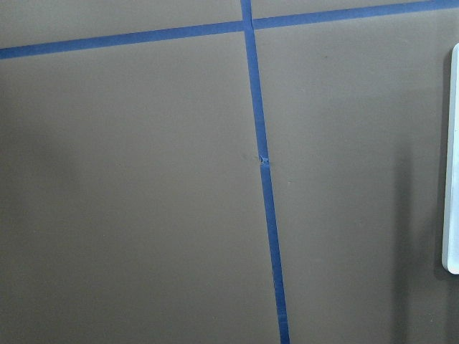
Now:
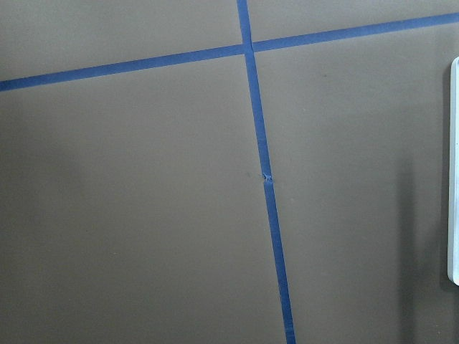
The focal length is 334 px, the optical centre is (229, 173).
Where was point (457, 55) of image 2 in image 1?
[457, 41]
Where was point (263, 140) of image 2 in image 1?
[261, 121]
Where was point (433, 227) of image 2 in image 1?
[429, 215]
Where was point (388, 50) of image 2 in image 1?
[390, 33]
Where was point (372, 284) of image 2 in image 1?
[367, 271]
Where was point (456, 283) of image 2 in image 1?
[450, 271]
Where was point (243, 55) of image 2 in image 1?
[243, 32]
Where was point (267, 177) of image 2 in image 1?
[264, 159]
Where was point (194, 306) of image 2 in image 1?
[185, 291]
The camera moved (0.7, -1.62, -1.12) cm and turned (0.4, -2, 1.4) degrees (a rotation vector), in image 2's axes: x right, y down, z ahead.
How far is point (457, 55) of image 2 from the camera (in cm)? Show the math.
In image 1: (457, 41)
Lens distortion: small
With the camera's turn undone = (457, 41) rotated by (-0.4, 2, -1.4) degrees = (470, 35)
Shift in y = 35 - 55 = -20 px
Pixels from centre = 35 - 173 = -138 px
Depth = (focal length × move down - pixels from centre × move ahead) / shift = (334 × (-1.62) - (-138) × (-1.12)) / (-20) = (-541.08 - 154.56) / (-20) = -695.64 / (-20) = 34.8 cm
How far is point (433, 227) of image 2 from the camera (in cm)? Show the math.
In image 1: (429, 215)
Lens distortion: small
With the camera's turn undone = (429, 215) rotated by (-0.4, 2, -1.4) degrees = (446, 213)
Shift in y = 213 - 227 = -14 px
Pixels from centre = 213 - 173 = 40 px
Depth = (focal length × move down - pixels from centre × move ahead) / shift = (334 × (-1.62) - 40 × (-1.12)) / (-14) = (-541.08 - (-44.8)) / (-14) = -496.28 / (-14) = 35.4 cm
